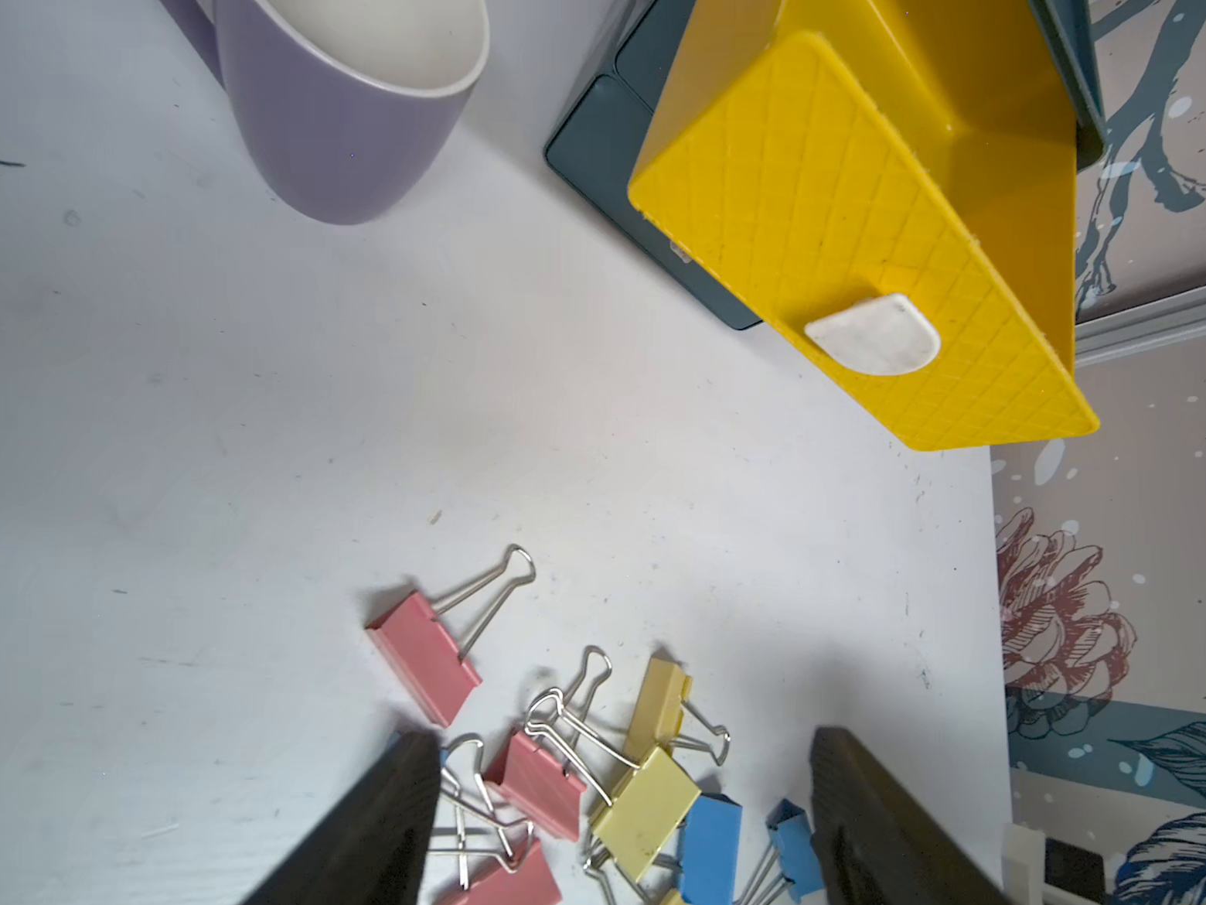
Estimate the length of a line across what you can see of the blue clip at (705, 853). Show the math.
Physical size ≈ 3.4 cm
Edge pixels: (679, 851), (737, 857)
Size in pixels = √((737 − 679)² + (857 − 851)²) = 58 px
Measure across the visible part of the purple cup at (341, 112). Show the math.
Physical size ≈ 8.4 cm
Edge pixels: (233, 112), (460, 112)
Size in pixels = 460 − 233 = 227 px
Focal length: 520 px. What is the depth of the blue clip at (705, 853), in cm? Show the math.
Depth = focal length × physical size ÷ size in pixels = 520 × 3.4 ÷ 58 = 30.5 cm
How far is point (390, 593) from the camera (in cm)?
23.5
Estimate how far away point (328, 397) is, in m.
0.233
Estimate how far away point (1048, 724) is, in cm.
62.0
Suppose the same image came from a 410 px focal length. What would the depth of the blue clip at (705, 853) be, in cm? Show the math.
Depth = focal length × physical size ÷ size in pixels = 410 × 3.4 ÷ 58 = 24.0 cm
